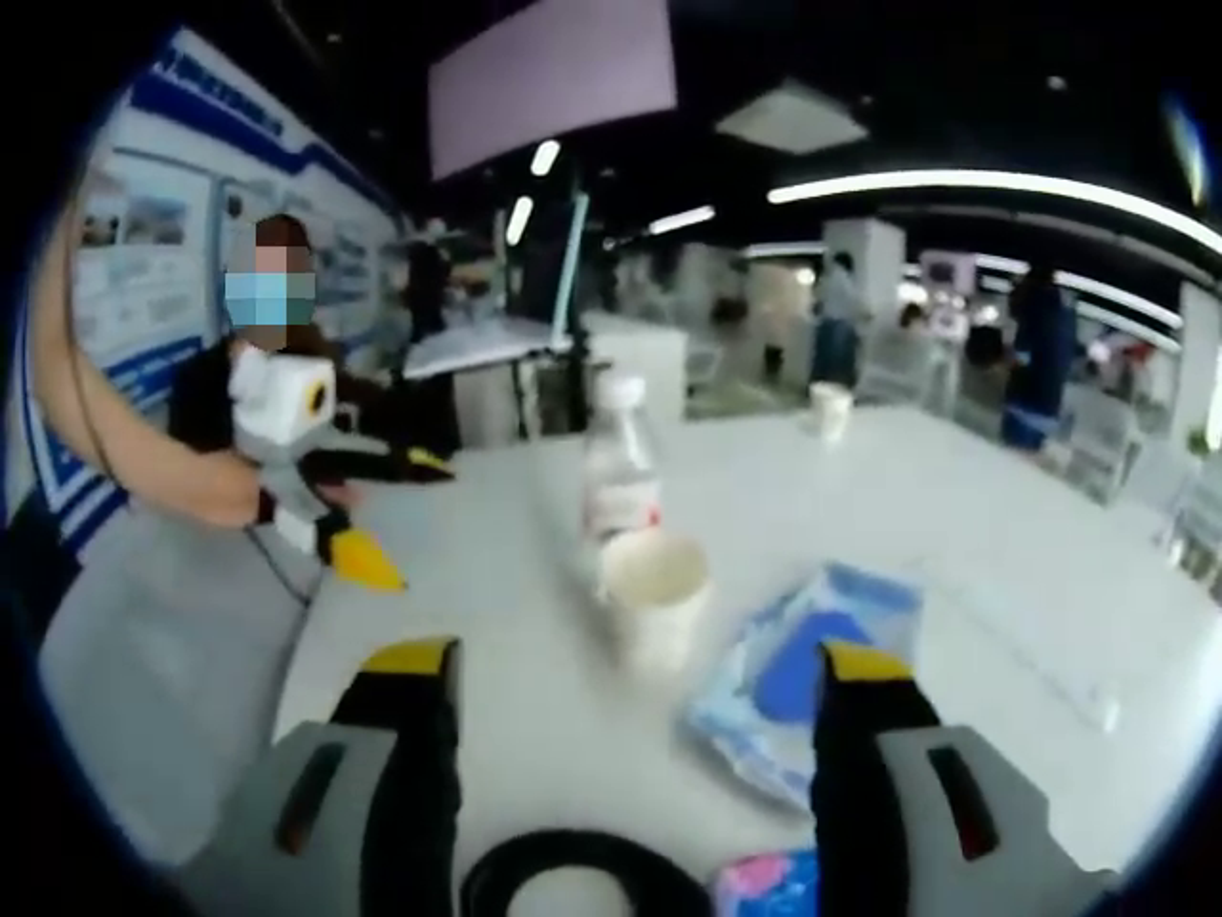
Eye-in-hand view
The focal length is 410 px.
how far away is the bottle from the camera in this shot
around 10.1 inches

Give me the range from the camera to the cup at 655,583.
around 10.6 inches

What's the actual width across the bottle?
around 1.8 inches

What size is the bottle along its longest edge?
around 4.1 inches

